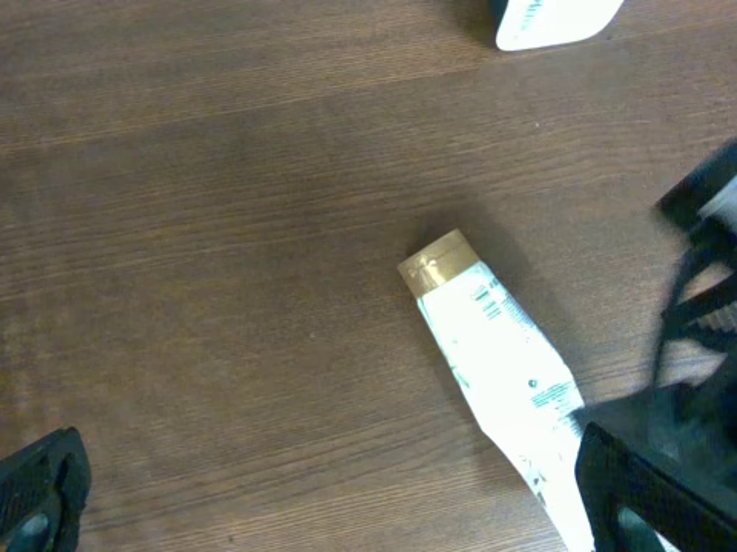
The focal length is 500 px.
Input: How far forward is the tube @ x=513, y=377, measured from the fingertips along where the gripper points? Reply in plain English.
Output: 17.7 cm along the approach axis.
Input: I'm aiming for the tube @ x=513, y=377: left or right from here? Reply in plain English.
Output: Right, I think.
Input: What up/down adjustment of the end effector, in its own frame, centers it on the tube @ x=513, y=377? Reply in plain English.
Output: You'd move 11.8 cm down.
